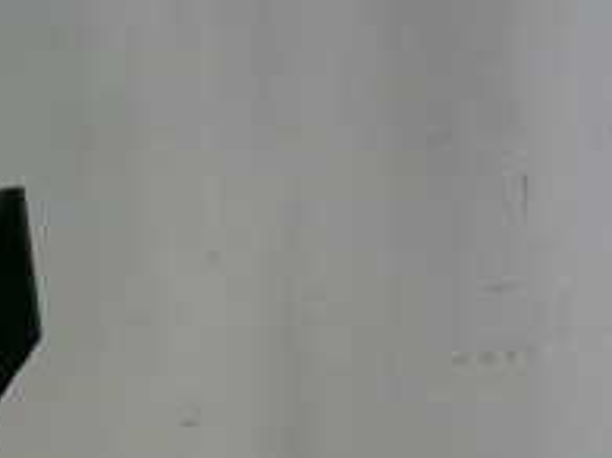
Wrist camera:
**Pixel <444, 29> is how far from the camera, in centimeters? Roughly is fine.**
26 cm

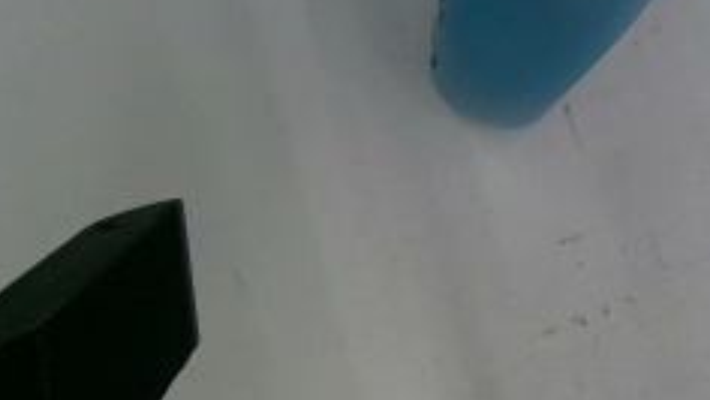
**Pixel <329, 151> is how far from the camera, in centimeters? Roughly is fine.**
23 cm

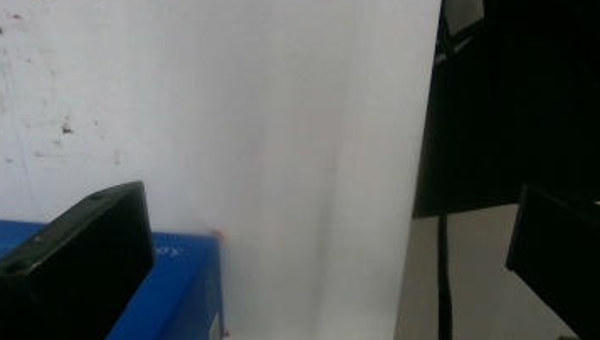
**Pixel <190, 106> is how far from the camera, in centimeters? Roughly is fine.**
26 cm

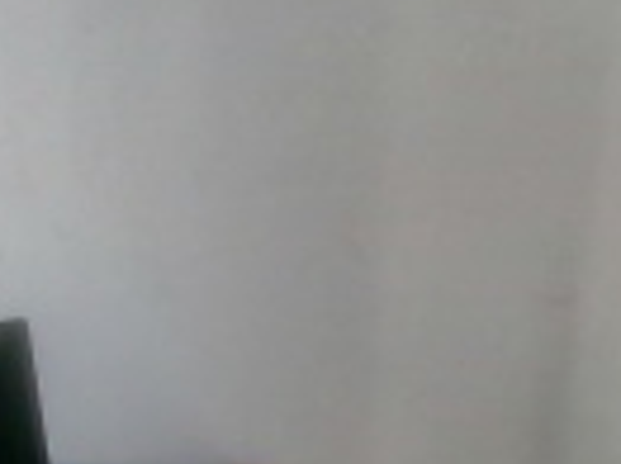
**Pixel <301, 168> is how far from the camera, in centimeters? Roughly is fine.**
27 cm

